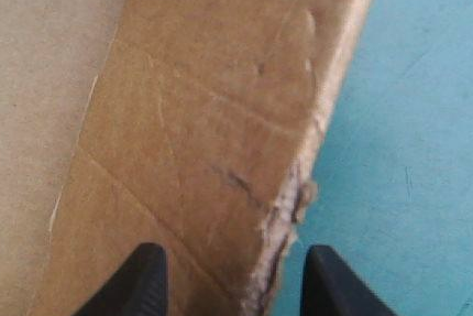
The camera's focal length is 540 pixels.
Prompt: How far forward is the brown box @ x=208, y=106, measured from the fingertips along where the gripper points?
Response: About 0.9 in

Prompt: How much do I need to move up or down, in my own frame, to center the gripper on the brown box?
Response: 1.4 in up

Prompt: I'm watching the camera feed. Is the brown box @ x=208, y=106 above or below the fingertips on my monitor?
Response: Above

